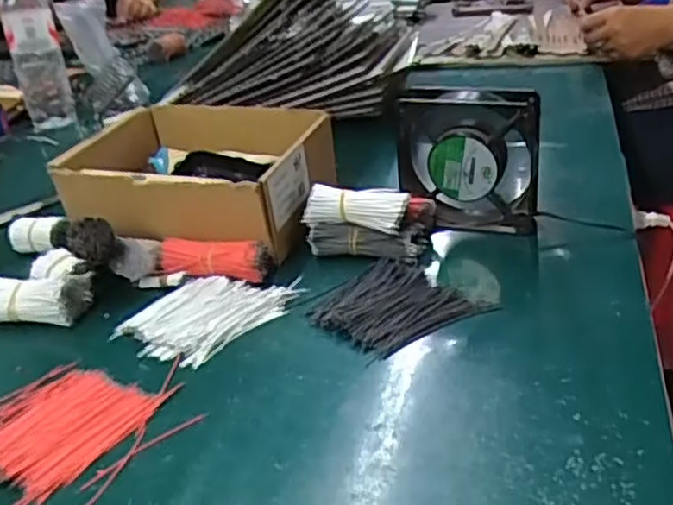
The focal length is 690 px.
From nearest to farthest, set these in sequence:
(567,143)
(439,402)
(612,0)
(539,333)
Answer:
(439,402), (539,333), (567,143), (612,0)

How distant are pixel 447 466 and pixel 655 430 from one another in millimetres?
121

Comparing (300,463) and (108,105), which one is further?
(108,105)

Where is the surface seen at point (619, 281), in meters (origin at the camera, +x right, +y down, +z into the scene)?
(0.217, 0.023, 0.518)

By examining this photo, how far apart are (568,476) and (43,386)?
1.177ft

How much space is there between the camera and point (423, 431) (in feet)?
1.355

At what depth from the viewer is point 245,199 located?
584 mm

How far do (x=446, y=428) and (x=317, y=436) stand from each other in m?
0.078

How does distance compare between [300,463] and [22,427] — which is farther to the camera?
[22,427]

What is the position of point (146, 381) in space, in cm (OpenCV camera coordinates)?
(-13.2, 9.0, 48.8)

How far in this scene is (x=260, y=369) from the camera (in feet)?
1.617

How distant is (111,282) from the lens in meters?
0.598

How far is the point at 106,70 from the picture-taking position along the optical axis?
1.128 meters

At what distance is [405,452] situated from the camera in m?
0.401

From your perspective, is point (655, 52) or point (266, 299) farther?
point (655, 52)

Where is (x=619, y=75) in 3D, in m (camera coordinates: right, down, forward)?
(0.437, -0.273, 1.032)

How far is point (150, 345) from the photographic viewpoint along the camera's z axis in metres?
0.526

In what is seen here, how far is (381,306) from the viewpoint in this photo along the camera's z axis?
1.699ft

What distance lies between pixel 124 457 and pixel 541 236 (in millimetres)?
368

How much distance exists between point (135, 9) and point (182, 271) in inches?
70.51

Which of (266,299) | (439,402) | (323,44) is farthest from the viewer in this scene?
(323,44)

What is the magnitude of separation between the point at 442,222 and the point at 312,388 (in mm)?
235

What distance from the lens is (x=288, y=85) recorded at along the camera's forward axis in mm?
902
